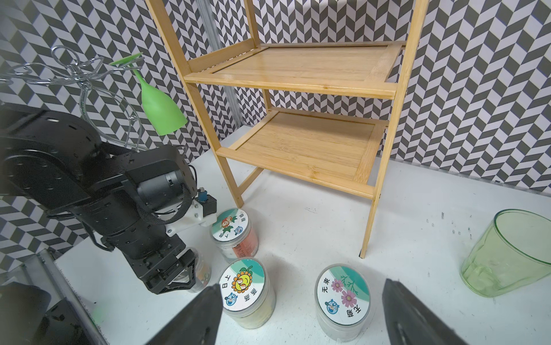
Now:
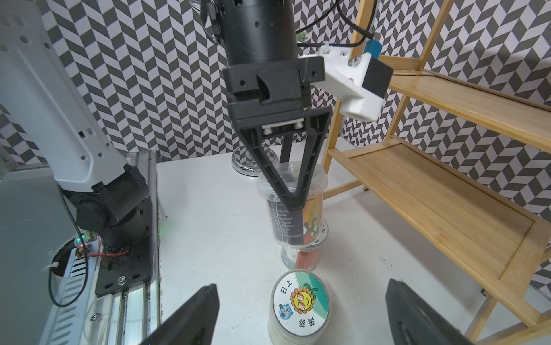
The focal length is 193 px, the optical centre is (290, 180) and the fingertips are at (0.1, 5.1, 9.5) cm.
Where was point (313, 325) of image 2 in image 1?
[256, 292]
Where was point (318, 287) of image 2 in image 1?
[252, 264]
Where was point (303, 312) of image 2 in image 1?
[245, 290]
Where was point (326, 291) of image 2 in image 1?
[260, 263]
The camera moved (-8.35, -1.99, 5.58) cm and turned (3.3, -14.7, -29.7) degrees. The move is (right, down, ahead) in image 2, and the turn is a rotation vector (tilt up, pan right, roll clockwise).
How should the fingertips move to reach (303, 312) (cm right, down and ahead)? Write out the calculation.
In image 1: (245, 290)
Lens distortion: small, but non-square pixels can throw off triangulation
Depth ≈ 24.6 cm
Right of the camera ≈ 1.5 cm
Down from the camera ≈ 15.7 cm
Offset = (right, down, depth) - fingertips = (1.5, 15.7, 24.6) - (0.1, 5.1, 9.5) = (1.4, 10.6, 15.1) cm
Between the fingers? no
